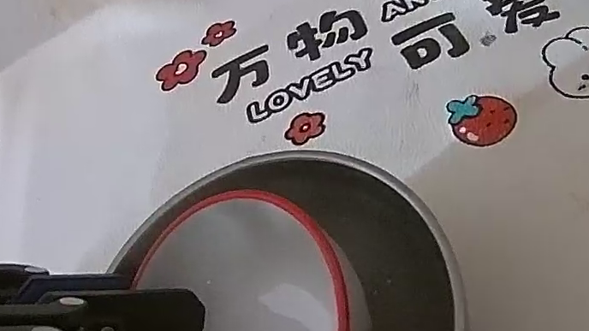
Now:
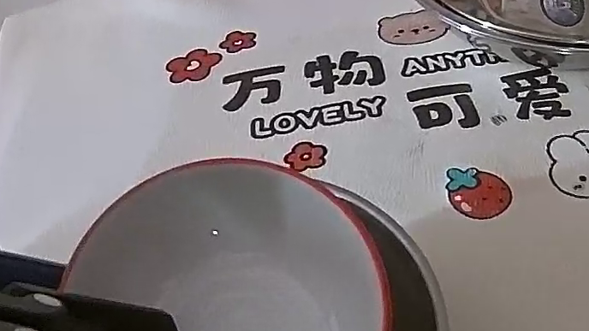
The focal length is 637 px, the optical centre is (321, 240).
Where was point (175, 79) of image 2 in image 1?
[167, 86]
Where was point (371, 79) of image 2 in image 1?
[353, 33]
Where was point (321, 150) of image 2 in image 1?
[318, 117]
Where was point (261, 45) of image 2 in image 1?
[241, 31]
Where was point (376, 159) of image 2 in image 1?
[374, 112]
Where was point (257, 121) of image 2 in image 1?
[252, 106]
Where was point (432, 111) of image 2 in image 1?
[420, 49]
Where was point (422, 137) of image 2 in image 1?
[415, 78]
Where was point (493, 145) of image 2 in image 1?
[487, 67]
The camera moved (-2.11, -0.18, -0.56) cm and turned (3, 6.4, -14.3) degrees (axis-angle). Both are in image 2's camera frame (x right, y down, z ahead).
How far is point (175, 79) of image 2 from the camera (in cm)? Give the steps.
Same point in image 1: (167, 86)
Lens distortion: too large to triangulate
Depth ≈ 34.3 cm
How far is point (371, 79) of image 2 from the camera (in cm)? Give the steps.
Same point in image 1: (353, 33)
Lens distortion: too large to triangulate
Depth ≈ 31.8 cm
